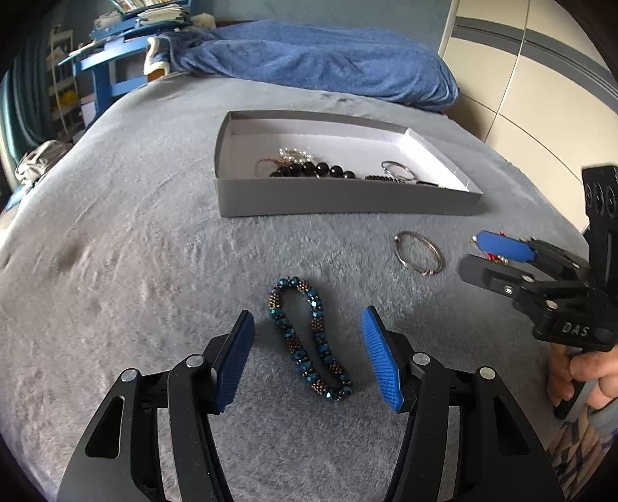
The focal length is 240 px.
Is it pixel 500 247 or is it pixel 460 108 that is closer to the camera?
pixel 500 247

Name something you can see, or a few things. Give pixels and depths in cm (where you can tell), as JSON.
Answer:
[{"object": "blue blanket", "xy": [328, 58], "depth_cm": 72.0}, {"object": "silver bangle", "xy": [419, 253]}, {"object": "grey box", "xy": [348, 197], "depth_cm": 18.9}, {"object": "cream wall panel", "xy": [541, 97]}]

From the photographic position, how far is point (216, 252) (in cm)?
15.5

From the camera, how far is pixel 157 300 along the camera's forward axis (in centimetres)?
12.2

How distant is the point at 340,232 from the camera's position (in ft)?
0.613

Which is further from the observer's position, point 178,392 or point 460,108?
point 460,108

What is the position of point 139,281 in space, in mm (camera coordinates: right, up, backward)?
(-112, -17, -127)

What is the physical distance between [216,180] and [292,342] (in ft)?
0.383

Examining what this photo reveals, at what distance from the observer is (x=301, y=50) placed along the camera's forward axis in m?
0.693

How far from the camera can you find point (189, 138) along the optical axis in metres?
0.274

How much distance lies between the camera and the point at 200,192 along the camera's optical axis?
195 mm

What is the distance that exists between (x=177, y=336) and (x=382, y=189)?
18.5 cm

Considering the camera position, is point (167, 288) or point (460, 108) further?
point (460, 108)

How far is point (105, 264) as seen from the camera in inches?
5.07

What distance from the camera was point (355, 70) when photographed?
756 millimetres

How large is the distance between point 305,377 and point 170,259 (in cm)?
11.6

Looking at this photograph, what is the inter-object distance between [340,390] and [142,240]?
6.68 inches

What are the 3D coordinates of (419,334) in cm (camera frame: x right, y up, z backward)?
(7.0, -5.1, -13.4)
